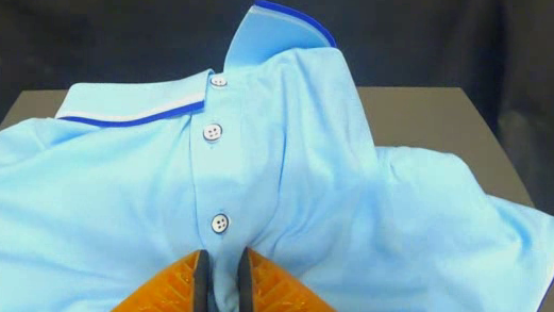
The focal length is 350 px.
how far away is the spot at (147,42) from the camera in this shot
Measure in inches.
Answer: Roughly 29.0 inches.
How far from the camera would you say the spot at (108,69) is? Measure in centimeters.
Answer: Approximately 76.9 centimeters.
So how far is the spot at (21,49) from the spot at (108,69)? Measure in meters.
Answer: approx 0.244 meters
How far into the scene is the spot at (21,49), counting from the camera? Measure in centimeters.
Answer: Its depth is about 65.1 centimeters.
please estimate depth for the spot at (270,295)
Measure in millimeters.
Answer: About 117 millimeters.
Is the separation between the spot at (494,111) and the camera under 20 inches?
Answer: no
